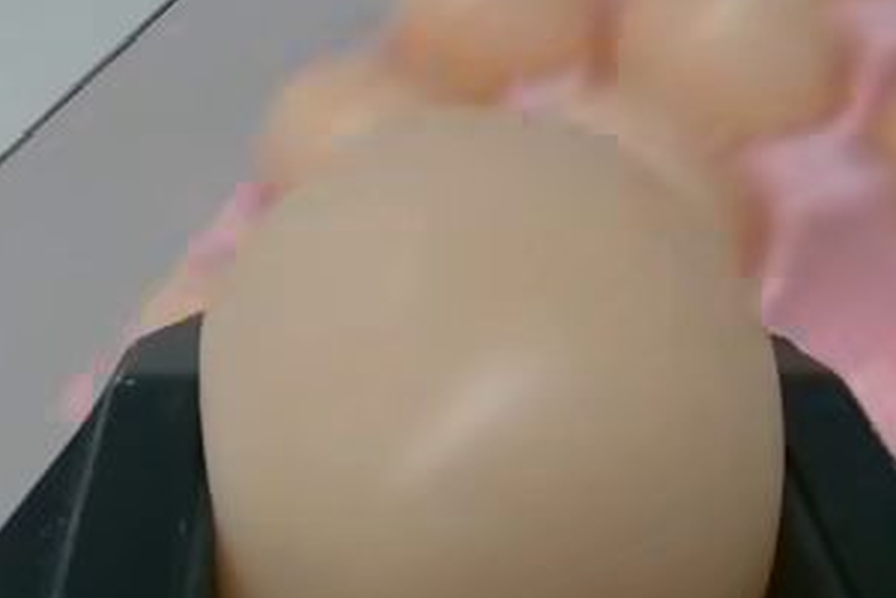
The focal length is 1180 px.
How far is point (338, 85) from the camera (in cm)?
19.8
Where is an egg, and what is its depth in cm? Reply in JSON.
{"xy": [494, 405], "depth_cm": 6.5}
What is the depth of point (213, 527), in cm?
7.1
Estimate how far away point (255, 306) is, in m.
0.074
